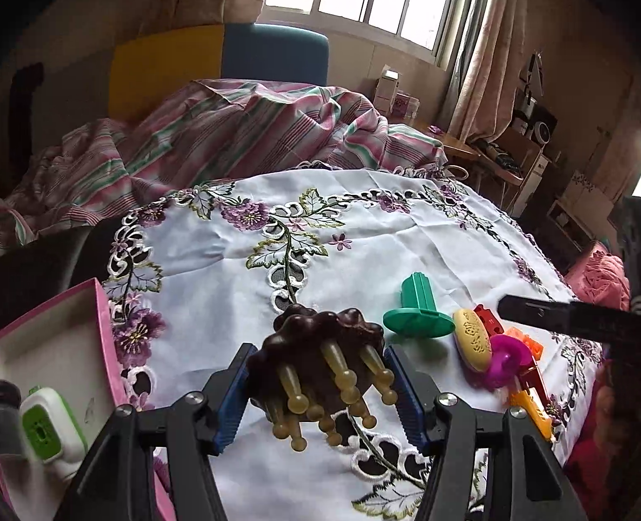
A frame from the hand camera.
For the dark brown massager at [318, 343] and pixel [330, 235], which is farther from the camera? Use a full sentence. Out of the dark brown massager at [318, 343] and pixel [330, 235], the one further from the camera is pixel [330, 235].
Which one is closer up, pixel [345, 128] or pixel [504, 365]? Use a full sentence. The nearer to the camera, of pixel [345, 128] and pixel [504, 365], is pixel [504, 365].
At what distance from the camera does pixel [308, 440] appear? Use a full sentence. Judging by eye, pixel [308, 440] is 149 millimeters from the camera.
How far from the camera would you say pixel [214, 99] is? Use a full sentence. Along the camera's viewing axis, pixel [214, 99] is 490 millimeters out.
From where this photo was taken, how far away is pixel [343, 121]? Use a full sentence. The scene depth at pixel [343, 121] is 533 millimeters.
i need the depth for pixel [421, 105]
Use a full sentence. The depth of pixel [421, 105] is 1256 millimeters.
